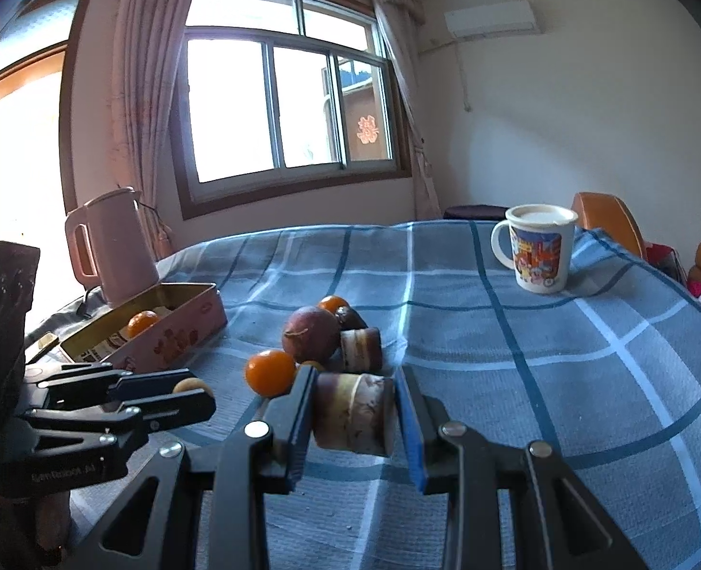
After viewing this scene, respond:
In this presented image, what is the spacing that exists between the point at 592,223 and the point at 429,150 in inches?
75.40

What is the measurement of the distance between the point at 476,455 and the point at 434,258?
0.38 metres

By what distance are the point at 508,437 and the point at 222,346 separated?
0.890ft

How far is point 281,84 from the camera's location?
147.5cm

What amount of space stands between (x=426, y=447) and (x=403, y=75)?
2.59 metres

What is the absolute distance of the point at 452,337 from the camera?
0.840 ft

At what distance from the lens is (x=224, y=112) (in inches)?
49.96

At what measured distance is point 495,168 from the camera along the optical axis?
2.14m

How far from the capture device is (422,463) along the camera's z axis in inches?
2.64

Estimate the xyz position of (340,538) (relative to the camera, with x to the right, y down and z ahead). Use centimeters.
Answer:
(-0.5, 11.9, 10.0)

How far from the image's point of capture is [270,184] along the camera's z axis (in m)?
1.51

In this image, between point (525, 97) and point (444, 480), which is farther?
point (525, 97)

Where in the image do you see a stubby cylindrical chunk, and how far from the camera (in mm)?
[355,415], 98 mm

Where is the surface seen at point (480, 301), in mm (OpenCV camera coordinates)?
(150, 18, 316)

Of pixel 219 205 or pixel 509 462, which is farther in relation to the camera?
pixel 219 205

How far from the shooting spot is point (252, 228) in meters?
1.45

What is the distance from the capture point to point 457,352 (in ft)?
0.77

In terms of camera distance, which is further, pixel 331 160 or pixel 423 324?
pixel 331 160
